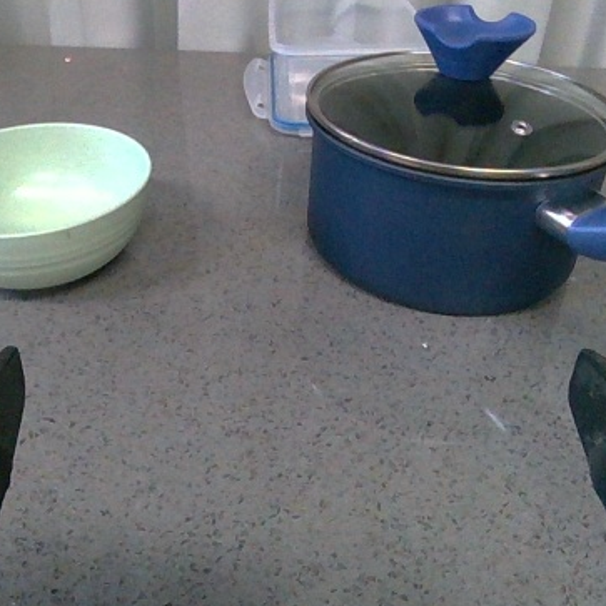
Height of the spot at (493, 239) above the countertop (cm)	5.2
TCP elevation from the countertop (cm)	15.2
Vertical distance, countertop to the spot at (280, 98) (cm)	3.0
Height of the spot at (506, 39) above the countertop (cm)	13.2
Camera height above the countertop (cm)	22.2
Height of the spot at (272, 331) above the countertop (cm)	0.0
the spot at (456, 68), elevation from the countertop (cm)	11.2
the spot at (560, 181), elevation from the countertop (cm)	8.3
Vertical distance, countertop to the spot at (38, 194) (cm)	1.9
